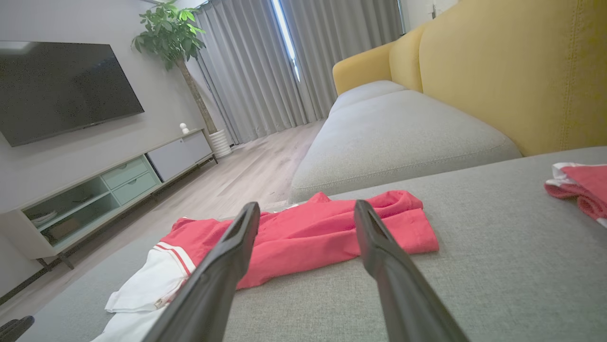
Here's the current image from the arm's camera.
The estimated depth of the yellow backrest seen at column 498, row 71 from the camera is 0.544m.
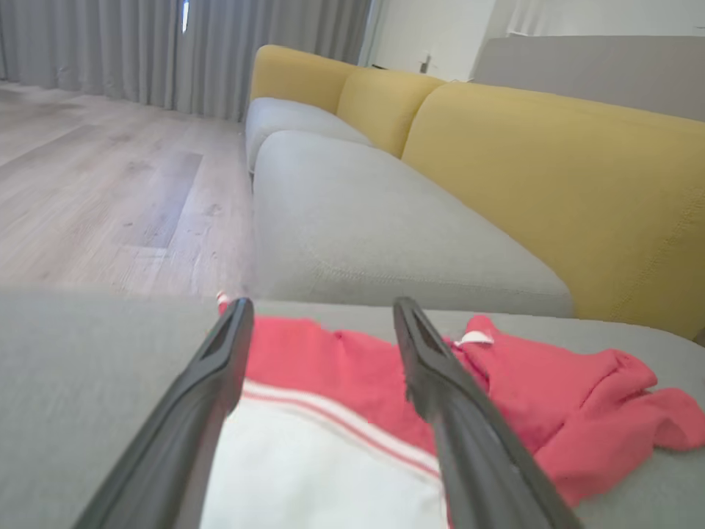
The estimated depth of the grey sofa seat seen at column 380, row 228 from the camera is 0.653m.
